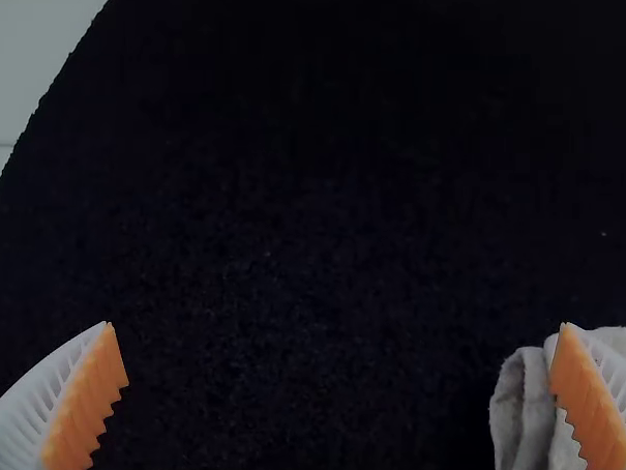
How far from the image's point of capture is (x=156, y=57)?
0.311m

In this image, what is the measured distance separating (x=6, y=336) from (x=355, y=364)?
0.510 ft

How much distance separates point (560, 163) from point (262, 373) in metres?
0.198

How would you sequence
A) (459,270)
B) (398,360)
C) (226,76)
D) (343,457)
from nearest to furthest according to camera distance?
(343,457) < (398,360) < (459,270) < (226,76)

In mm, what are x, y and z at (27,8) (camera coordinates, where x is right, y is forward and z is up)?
(-227, 352, 177)

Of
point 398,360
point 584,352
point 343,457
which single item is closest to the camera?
point 584,352

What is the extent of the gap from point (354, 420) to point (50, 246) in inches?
6.20

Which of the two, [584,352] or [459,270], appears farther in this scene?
[459,270]

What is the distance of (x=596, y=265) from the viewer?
25.7cm

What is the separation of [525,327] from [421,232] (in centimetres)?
6.5

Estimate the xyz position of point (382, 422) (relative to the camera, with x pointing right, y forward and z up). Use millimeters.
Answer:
(26, 211, -73)

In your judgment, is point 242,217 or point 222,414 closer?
point 222,414

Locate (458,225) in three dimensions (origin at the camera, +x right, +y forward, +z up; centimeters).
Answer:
(6.9, 26.3, 0.5)

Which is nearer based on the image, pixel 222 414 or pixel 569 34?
pixel 222 414

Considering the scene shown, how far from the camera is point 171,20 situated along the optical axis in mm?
332

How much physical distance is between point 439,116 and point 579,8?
0.216 meters

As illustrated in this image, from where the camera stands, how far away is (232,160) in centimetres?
27.3

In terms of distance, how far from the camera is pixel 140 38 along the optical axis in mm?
321

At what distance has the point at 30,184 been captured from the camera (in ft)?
0.847

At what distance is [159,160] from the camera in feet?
0.886

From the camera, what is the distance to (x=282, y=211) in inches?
10.21

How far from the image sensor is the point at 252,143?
0.279 meters

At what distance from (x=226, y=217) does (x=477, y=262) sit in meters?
0.116
